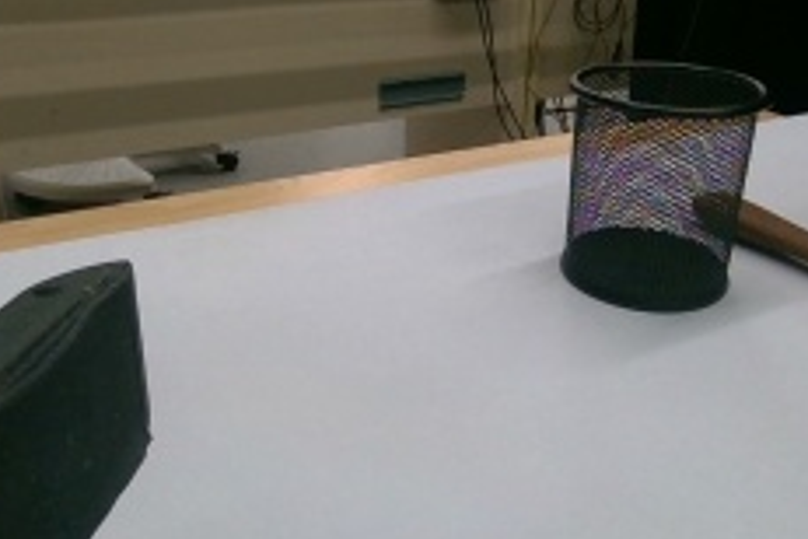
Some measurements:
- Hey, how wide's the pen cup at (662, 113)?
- I'd estimate 73 mm.
